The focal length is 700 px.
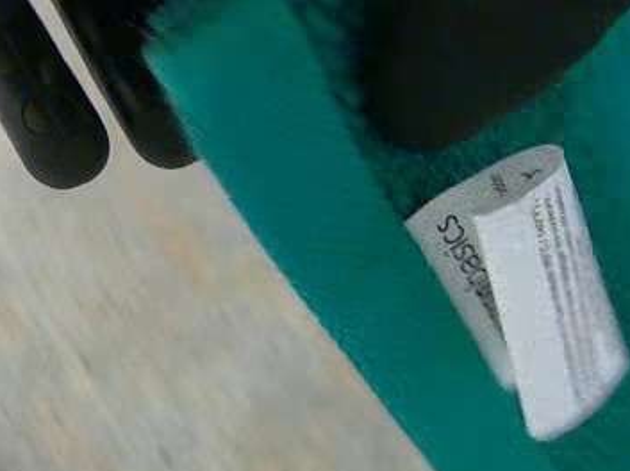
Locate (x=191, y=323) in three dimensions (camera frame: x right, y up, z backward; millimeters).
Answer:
(-92, -65, -523)

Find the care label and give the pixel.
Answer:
(536, 295)

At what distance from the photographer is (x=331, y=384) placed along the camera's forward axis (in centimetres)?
50.4

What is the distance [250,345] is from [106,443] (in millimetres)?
126

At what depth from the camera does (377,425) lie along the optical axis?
1.625ft

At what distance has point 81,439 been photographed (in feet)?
1.671

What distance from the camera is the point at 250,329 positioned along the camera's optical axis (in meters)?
0.518

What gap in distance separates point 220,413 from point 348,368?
96 mm

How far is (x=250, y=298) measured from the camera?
524mm

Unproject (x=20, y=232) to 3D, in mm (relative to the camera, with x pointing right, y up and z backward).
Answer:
(-241, 2, -555)

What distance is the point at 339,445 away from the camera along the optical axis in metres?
0.494

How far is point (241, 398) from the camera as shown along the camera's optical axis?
50.6 cm

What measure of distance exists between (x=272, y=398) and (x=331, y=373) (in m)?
0.045

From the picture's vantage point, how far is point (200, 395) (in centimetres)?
50.9

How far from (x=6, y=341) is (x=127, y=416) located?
11.7 cm
